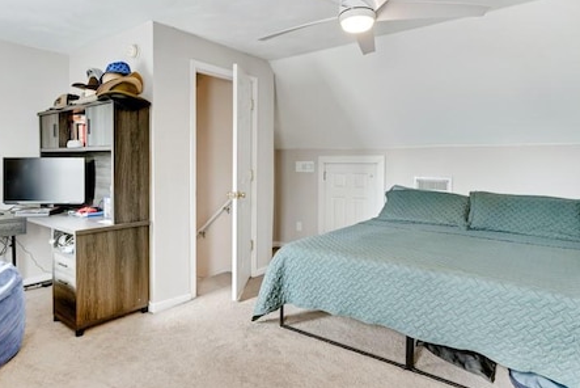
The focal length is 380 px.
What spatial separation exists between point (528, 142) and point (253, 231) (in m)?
2.78

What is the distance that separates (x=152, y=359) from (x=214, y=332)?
0.50 metres

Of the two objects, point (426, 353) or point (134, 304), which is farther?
point (134, 304)

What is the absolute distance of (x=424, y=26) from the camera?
310 cm

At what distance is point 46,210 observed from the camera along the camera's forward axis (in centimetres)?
336

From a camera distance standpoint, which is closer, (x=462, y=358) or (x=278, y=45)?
(x=462, y=358)

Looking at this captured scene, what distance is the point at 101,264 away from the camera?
9.22 feet

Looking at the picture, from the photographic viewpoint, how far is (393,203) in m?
3.77

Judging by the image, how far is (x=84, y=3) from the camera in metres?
2.63

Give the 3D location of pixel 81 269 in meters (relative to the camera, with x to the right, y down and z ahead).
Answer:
(-1.47, 0.53, 2.69)

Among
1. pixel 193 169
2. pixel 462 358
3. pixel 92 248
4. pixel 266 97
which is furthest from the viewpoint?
pixel 266 97

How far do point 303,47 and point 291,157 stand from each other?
5.82ft

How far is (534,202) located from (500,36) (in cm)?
141

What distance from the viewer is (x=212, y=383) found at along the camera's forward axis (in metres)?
2.16

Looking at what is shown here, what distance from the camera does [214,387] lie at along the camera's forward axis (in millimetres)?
2122

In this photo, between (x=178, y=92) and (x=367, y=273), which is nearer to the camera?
(x=367, y=273)

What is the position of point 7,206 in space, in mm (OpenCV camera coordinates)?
(-2714, 115, 3631)

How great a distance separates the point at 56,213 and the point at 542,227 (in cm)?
417

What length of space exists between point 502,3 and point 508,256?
176 cm

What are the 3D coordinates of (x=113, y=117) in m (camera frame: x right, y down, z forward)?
(-1.32, -0.57, 2.80)

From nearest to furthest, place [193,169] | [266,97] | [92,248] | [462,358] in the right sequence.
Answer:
[462,358] < [92,248] < [193,169] < [266,97]

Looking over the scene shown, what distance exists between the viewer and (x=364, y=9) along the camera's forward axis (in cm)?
179

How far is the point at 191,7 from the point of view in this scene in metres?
2.70
